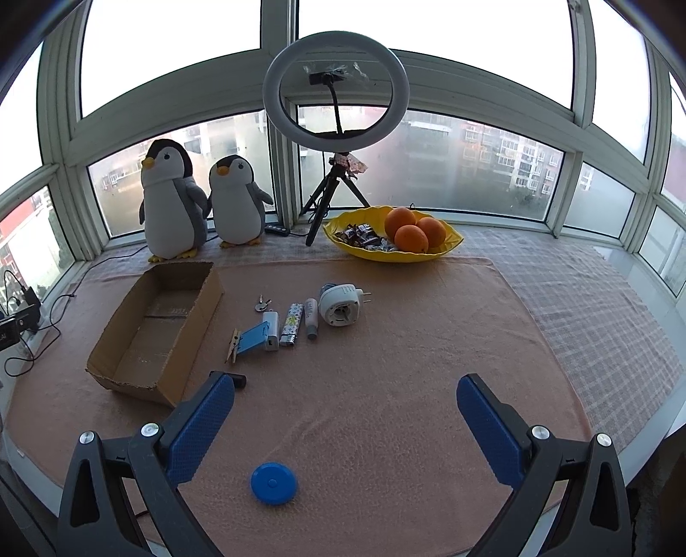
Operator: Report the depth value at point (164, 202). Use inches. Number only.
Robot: 19.1
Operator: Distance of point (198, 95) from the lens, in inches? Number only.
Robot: 15.5
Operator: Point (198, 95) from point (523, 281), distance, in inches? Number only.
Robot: 33.8
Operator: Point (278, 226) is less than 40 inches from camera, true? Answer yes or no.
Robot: Yes.
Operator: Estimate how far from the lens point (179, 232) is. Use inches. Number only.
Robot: 21.1
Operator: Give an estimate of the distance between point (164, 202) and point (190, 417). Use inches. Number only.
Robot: 24.1
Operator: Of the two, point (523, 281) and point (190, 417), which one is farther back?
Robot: point (523, 281)
